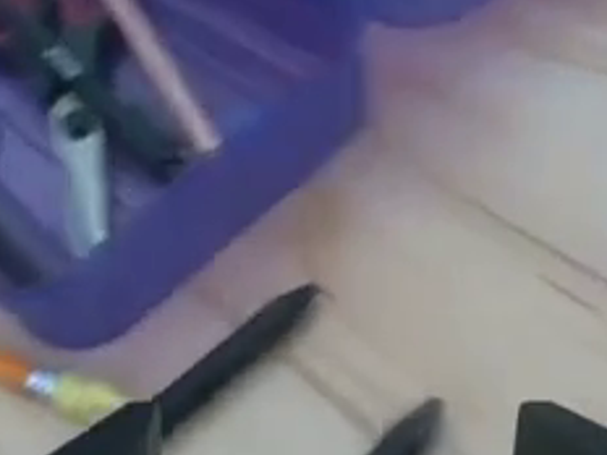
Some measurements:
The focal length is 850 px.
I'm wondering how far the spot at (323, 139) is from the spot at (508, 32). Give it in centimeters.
7.7
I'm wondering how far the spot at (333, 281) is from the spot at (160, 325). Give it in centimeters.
5.2
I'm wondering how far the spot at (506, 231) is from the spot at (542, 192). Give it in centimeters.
1.7
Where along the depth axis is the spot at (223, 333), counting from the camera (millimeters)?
238
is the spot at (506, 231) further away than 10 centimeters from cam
yes
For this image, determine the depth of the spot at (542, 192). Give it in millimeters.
244
